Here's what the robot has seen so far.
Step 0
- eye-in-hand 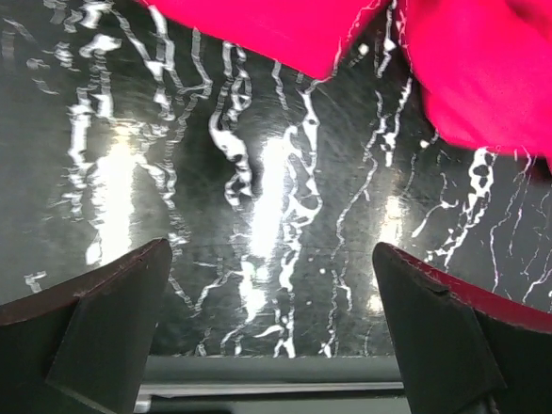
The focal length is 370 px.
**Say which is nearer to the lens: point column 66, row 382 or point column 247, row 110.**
Point column 66, row 382 is nearer the lens.

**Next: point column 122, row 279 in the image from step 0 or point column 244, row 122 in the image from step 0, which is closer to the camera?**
The closer one is point column 122, row 279 in the image from step 0.

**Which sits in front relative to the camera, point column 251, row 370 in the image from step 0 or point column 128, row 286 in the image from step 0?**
Pretty sure it's point column 128, row 286 in the image from step 0.

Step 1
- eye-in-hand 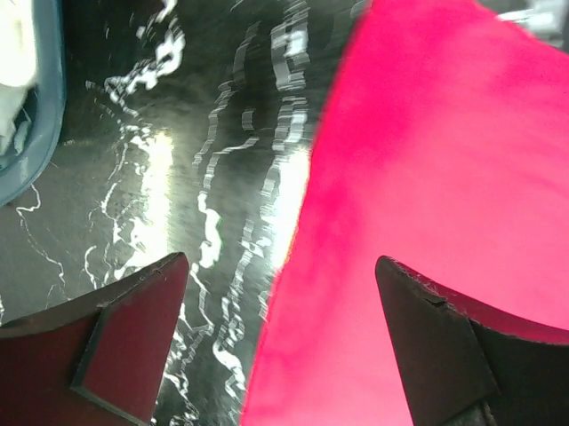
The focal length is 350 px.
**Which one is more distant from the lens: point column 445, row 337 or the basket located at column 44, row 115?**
The basket located at column 44, row 115 is farther.

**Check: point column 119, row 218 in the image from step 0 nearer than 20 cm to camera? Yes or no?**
no

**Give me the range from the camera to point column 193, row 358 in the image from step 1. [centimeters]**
The depth is 33.3 cm.

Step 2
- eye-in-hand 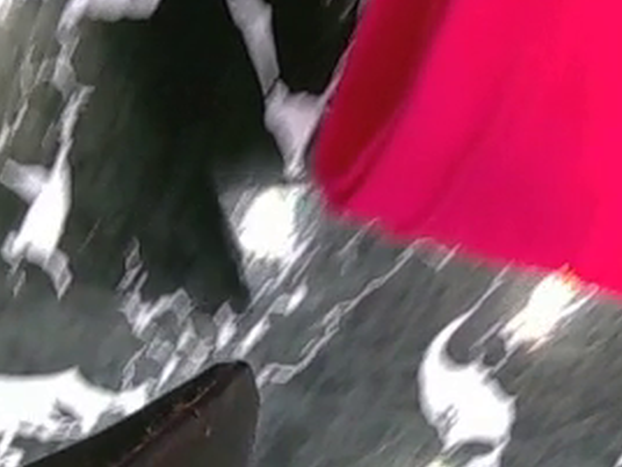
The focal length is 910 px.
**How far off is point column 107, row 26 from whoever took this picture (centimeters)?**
Point column 107, row 26 sits about 13.6 cm away.

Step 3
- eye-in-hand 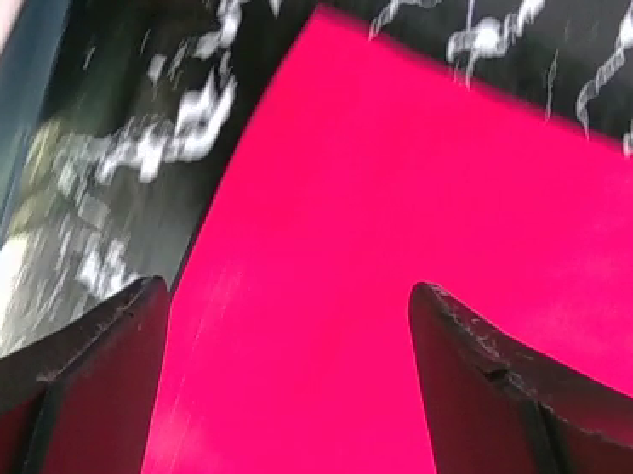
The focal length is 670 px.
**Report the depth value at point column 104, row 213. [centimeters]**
It's roughly 23.0 cm from the lens.

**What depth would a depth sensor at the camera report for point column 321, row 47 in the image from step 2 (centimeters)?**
Close to 13.9 cm.

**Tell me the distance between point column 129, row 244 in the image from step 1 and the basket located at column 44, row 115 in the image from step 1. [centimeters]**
The distance is about 13.1 cm.

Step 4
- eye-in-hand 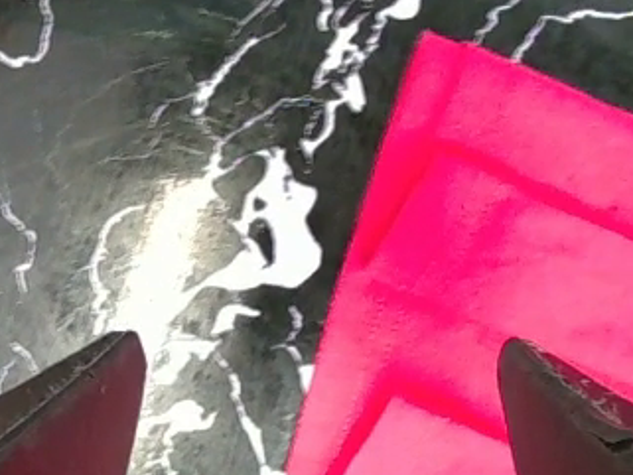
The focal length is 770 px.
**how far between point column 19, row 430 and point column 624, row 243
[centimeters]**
About 17.6 cm, straight-line.

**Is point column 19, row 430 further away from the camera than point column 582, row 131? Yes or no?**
no

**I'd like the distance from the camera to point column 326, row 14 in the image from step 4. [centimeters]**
Approximately 21.8 cm.

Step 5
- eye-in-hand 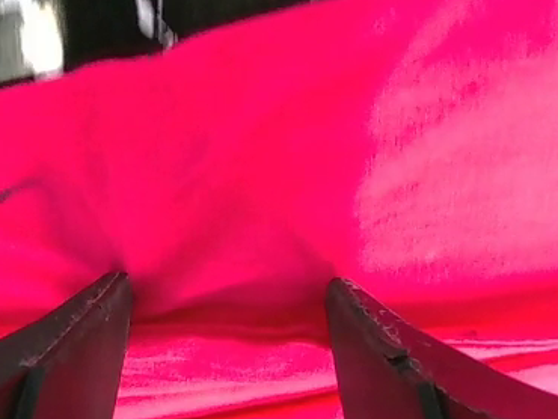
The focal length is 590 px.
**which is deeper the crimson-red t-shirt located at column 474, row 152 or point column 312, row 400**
Probably point column 312, row 400.

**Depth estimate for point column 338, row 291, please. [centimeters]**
Roughly 14.1 cm.

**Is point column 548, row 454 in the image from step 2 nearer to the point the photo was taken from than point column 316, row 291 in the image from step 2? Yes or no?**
no

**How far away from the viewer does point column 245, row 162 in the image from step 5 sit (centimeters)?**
Roughly 13.5 cm from the viewpoint.

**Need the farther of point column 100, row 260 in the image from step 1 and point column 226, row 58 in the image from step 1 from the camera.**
Point column 100, row 260 in the image from step 1 sits farther back.

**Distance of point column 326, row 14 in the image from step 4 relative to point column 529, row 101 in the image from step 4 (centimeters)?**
approx 6.2 cm

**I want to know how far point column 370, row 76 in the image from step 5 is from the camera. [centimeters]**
That's 12.9 cm.

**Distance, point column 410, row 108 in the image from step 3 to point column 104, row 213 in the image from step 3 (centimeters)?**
About 11.6 cm, straight-line.

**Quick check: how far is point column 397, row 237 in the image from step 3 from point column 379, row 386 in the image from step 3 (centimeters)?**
Looks like 6.1 cm.

